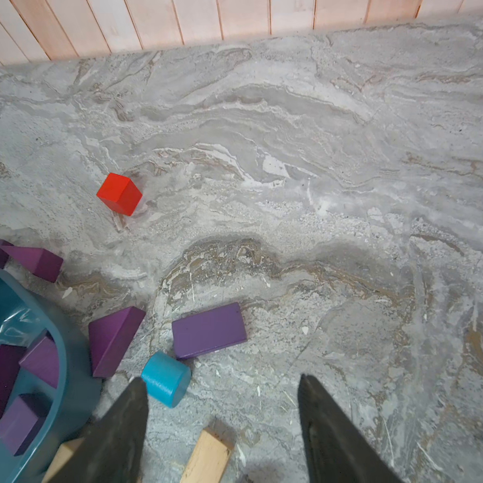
- Can I get the width of the blue cylinder?
[A] 0.8 inches
[B] 1.4 inches
- [B]
- Okay, the purple slab at pixel x=210, y=331 versus the red cube at pixel x=119, y=193: which one's closer to the camera?
[A] the red cube
[B] the purple slab
- [B]
- Give the true size of the purple slab at pixel x=210, y=331 along its longest axis.
[A] 1.3 inches
[B] 0.8 inches
[C] 2.4 inches
- [C]
